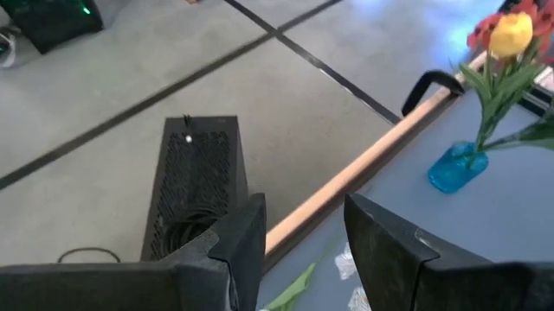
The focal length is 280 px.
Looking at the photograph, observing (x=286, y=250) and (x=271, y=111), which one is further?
(x=271, y=111)

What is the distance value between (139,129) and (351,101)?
1294mm

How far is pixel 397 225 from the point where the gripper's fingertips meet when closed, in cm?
4.0

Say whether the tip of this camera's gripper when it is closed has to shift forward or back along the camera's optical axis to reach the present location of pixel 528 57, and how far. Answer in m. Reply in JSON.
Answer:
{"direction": "forward", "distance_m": 0.215}

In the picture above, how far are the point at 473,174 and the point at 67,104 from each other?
2.059 metres

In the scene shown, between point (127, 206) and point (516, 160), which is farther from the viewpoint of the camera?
point (127, 206)

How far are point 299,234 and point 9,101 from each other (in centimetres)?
212.0

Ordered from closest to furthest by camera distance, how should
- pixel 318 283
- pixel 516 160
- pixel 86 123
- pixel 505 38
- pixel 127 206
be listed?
pixel 505 38 → pixel 318 283 → pixel 516 160 → pixel 127 206 → pixel 86 123

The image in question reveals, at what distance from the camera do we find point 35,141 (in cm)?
154.4

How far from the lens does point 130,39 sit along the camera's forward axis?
2.044 m

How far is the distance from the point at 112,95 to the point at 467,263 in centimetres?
205.4

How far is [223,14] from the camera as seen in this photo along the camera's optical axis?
88.77 inches

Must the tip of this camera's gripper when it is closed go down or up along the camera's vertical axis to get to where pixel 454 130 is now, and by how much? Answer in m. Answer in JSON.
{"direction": "up", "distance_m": 0.080}

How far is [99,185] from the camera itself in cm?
141.9

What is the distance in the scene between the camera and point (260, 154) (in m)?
1.558

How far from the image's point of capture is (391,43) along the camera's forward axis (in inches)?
84.43

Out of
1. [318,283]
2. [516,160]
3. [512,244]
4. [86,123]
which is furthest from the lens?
[86,123]

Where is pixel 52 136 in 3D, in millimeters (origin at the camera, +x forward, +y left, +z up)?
(1566, 1284, 127)

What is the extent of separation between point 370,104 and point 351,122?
0.205 metres

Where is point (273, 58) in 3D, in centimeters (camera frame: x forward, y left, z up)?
(199.2, 4.8, 71.3)

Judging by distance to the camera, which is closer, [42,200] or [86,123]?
[42,200]

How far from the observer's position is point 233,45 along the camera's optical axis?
2050 millimetres

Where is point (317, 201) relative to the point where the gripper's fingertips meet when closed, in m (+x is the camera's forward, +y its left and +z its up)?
(0.389, -0.056, -0.058)

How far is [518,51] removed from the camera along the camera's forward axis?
29.3 cm

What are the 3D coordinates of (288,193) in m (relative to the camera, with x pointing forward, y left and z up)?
(1.431, -0.045, -0.177)

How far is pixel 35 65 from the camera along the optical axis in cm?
185.3

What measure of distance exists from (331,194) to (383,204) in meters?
0.101
